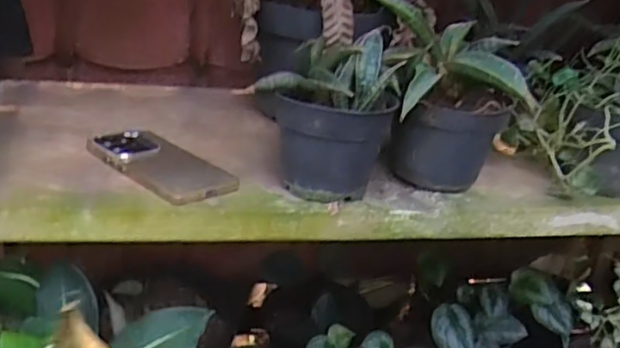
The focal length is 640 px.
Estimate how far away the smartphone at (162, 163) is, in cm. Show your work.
Edge pixels: (87, 141), (239, 184)
Physical size across the view ≈ 15.9 cm
Apparent size = √((239 - 87)² + (184 - 141)²) = 158 px
Distance = focal length × physical size / apparent size = 640 × 15.9 / 158 = 64.4 cm
